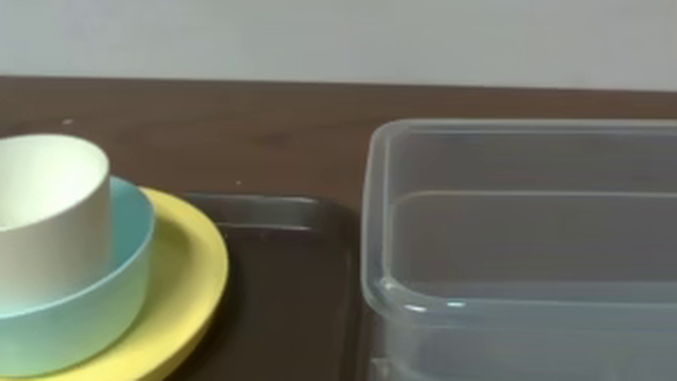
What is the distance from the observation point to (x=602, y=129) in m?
0.31

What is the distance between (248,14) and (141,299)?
322 millimetres

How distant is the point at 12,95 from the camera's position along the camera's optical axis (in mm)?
610

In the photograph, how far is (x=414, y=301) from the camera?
0.21m

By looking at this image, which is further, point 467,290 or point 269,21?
point 269,21

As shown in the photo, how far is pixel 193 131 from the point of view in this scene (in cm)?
54.2

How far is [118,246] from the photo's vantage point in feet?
1.12

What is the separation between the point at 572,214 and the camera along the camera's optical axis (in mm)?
328

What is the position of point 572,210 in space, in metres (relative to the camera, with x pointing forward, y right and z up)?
(0.326, 0.102, -0.009)

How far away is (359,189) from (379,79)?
179mm

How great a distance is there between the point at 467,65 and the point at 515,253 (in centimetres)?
29.3

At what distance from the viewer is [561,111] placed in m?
0.56

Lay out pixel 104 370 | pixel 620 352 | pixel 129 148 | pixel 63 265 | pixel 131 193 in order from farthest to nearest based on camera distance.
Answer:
pixel 129 148 > pixel 131 193 > pixel 104 370 > pixel 63 265 > pixel 620 352

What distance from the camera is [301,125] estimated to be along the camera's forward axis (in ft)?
1.80

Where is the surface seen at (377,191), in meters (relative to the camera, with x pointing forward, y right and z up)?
(0.261, 0.014, 0.000)

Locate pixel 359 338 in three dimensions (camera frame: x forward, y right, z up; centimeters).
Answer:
(33.8, 0.9, -6.7)

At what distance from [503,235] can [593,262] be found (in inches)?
1.79

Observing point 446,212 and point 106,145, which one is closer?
point 446,212

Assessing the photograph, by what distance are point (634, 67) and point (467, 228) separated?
0.33 meters

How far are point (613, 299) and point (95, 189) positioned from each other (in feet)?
0.77

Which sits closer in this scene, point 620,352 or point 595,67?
point 620,352

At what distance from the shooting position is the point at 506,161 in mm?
313

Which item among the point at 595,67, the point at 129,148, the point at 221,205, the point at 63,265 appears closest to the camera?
the point at 63,265
